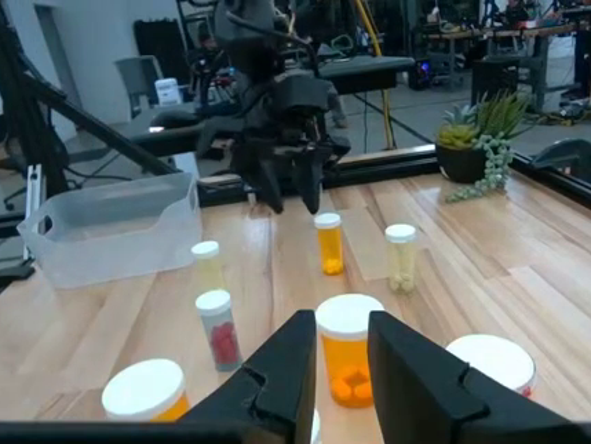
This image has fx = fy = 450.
What is the Euclidean distance from the gripper fingertips to the white cap at (146, 388)? I need it in mm. Digits only. 181
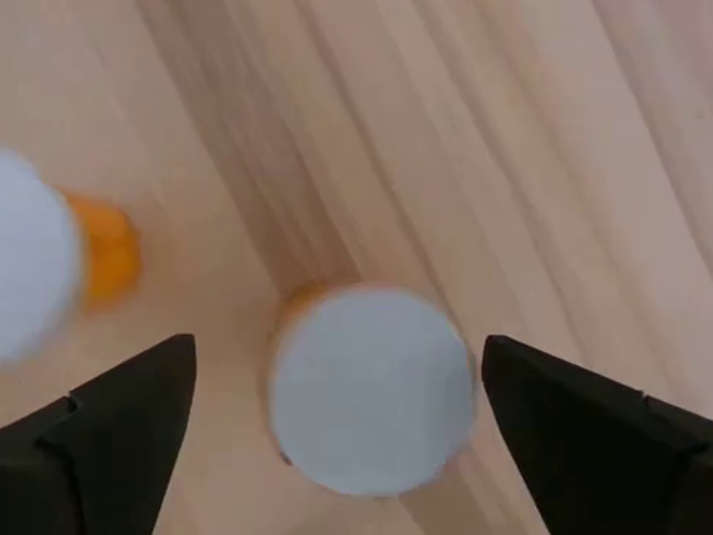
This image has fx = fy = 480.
What is the Euclidean distance from the gripper fingertips to the round white cap at (370, 379)? I need it in mm. Digits only. 8
